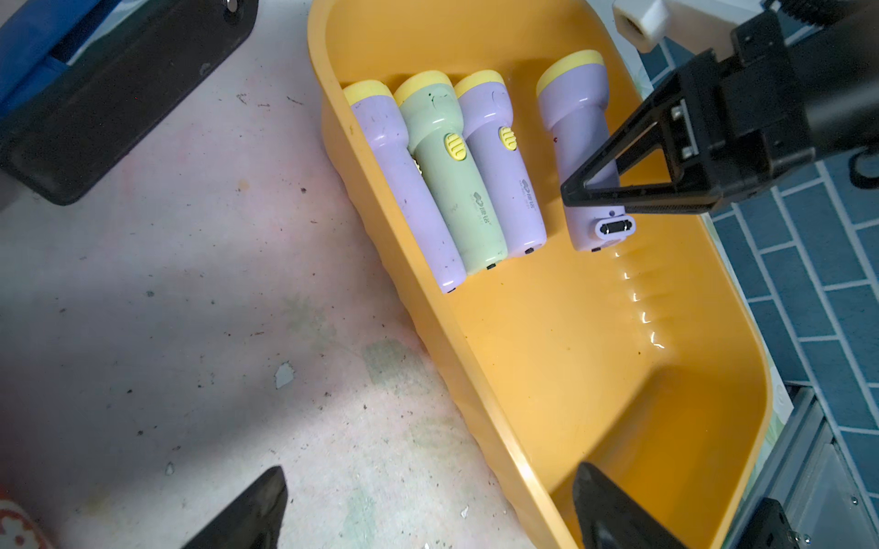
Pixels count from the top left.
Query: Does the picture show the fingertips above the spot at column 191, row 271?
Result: No.
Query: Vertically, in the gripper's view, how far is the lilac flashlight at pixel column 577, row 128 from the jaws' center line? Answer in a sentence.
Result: In the gripper's frame, the lilac flashlight at pixel column 577, row 128 sits relative to its pointing line, up or down, at 3.4in up.
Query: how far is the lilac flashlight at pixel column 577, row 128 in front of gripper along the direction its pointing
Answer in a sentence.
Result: To be level with the lilac flashlight at pixel column 577, row 128, the gripper must still advance 7.2in.
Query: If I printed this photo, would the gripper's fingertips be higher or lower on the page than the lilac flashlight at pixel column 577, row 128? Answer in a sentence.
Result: The gripper's fingertips are lower in the photo.
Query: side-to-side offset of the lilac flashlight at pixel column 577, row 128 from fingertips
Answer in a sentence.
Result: Lining my fingers up with the lilac flashlight at pixel column 577, row 128 takes a sideways move of 4.2in to the right.
